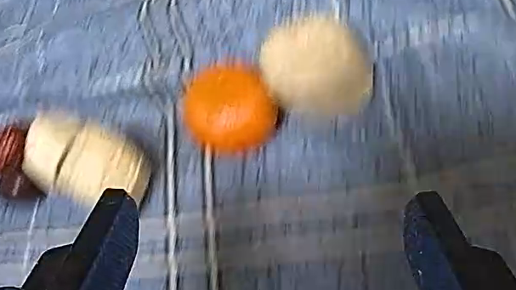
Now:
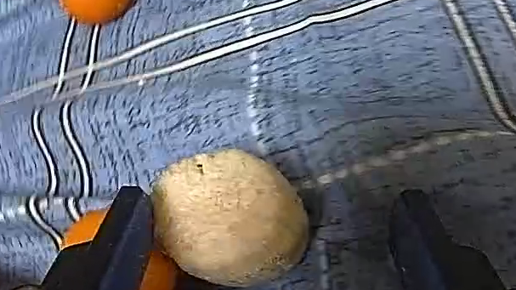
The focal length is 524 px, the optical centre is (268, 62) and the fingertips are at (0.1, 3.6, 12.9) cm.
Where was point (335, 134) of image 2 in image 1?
[394, 19]
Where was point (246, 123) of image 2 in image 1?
[326, 10]
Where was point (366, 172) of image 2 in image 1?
[419, 45]
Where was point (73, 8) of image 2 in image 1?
out of view
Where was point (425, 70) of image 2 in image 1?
out of view
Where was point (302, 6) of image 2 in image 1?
out of view
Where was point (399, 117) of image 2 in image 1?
[441, 11]
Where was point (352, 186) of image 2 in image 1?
[408, 54]
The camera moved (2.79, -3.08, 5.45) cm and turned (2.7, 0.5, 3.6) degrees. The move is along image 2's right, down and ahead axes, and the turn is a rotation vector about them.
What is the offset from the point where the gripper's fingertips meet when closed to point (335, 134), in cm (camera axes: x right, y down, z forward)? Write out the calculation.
Same point in image 1: (394, 19)
Lens distortion: small
With the camera's turn undone = (394, 19) rotated by (-2.7, -0.5, -3.6) degrees = (387, 36)
Disparity in y = 36 - 134 = -98 px
Pixels from centre = 36 - 62 = -26 px
Depth = (focal length · move down - pixels from centre · move ahead) / disparity = (524 · (-3.08) - (-26) · 5.45) / (-98) = (-1613.92 - (-141.7)) / (-98) = -1472.22 / (-98) = 15.0 cm
Right of the camera = (x - centre x) · depth / focal length = (335 - 268) · 15.0 / 524 = 1.9 cm
Down from the camera = (y - centre y) · depth / focal length = (134 - 62) · 15.0 / 524 = 2.1 cm
From the fingertips = (right, down, depth) - fingertips = (1.9, 2.1, 15.0) - (0.1, 3.6, 12.9) = (1.8, -1.5, 2.1) cm
Between the fingers? no
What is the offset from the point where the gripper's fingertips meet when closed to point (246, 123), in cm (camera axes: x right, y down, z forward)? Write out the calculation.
Same point in image 1: (326, 10)
Lens distortion: small
With the camera's turn undone = (326, 10) rotated by (-2.7, -0.5, -3.6) degrees = (319, 31)
Disparity in y = 31 - 123 = -92 px
Pixels from centre = 31 - 62 = -31 px
Depth = (focal length · move down - pixels from centre · move ahead) / disparity = (524 · (-3.08) - (-31) · 5.45) / (-92) = (-1613.92 - (-168.95)) / (-92) = -1444.97 / (-92) = 15.7 cm
Right of the camera = (x - centre x) · depth / focal length = (246 - 268) · 15.7 / 524 = -0.7 cm
Down from the camera = (y - centre y) · depth / focal length = (123 - 62) · 15.7 / 524 = 1.8 cm
From the fingertips = (right, down, depth) - fingertips = (-0.7, 1.8, 15.7) - (0.1, 3.6, 12.9) = (-0.8, -1.8, 2.8) cm
Between the fingers? no
